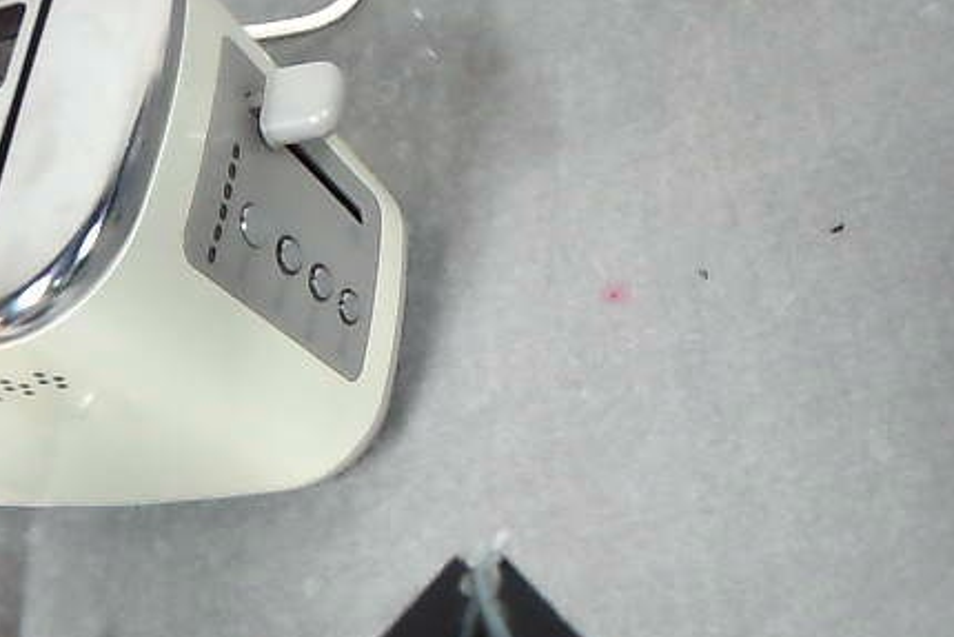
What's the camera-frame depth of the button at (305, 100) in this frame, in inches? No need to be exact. about 13 inches
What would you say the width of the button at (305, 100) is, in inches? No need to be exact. about 1 inch
